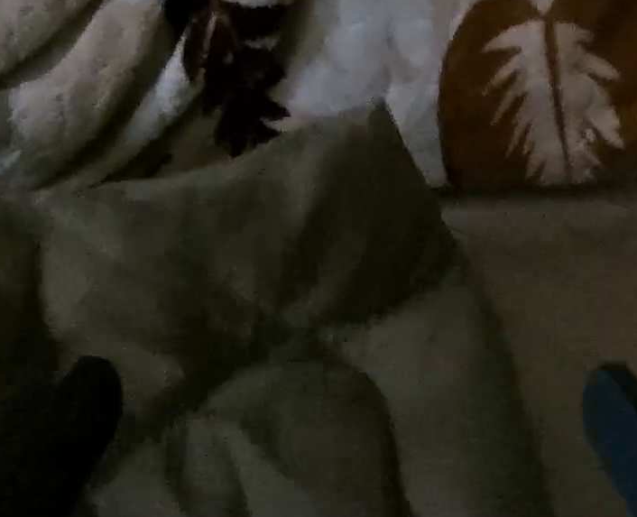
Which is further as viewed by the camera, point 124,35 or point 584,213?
point 584,213

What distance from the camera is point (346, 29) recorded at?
0.222m

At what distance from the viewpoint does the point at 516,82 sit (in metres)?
0.223

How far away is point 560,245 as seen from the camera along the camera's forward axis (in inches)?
10.76

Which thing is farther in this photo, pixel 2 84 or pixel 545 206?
pixel 545 206

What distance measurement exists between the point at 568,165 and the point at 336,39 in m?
0.124

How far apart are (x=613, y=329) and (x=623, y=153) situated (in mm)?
85

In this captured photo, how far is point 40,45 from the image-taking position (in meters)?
0.219

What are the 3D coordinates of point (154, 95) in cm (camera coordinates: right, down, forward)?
(-7.3, -7.1, 23.2)

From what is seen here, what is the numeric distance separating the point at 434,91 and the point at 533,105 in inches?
1.78

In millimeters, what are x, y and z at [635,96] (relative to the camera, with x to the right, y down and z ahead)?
(140, -68, 211)

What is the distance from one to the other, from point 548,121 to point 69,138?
218 millimetres

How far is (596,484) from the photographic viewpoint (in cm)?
20.9

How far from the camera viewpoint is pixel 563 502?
0.687ft

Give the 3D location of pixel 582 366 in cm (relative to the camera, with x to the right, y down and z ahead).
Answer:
(12.3, 5.4, 24.0)

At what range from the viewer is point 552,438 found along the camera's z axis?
0.226 m

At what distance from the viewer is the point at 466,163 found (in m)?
0.257

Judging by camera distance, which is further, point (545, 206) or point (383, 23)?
point (545, 206)

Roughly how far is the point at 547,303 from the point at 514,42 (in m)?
0.126

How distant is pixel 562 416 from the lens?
0.753 feet

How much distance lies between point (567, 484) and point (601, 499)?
1.8 cm
